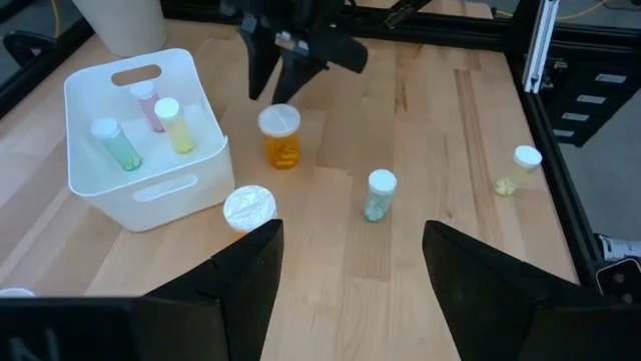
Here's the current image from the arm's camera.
In this photo, the way the pale yellow medicine bottle seen at <528, 158> must go, left or right, to reach the white bin seen at <178, 184> is left.
In this photo, the way the white cap seen at <278, 118> must go, left or right, to reach the pale yellow medicine bottle seen at <528, 158> is right.
Toward the white bin seen at <178, 184>, the white cap seen at <278, 118> must move in the image in this vertical direction: down.
